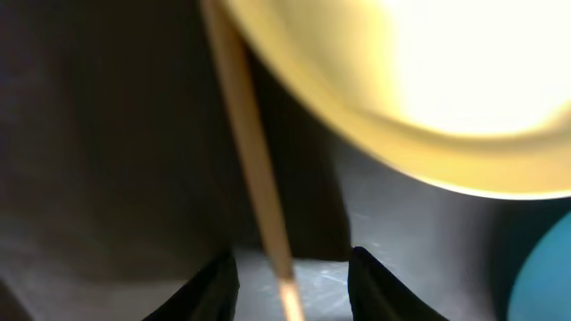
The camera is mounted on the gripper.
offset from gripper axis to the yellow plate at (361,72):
Right: 2.0 cm, up: 6.0 cm
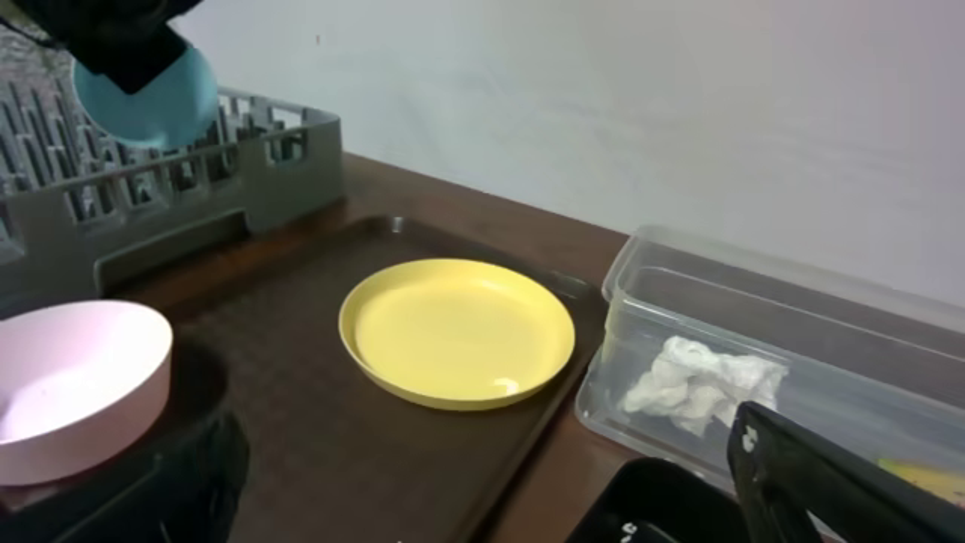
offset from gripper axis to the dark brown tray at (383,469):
Left: 5.6 cm, down: 15.4 cm
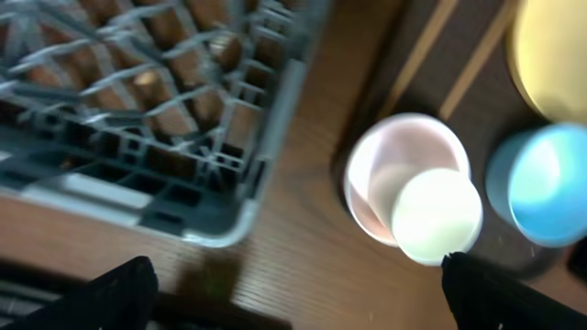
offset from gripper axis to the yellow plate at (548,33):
Right: 26.7 cm, up: 6.0 cm
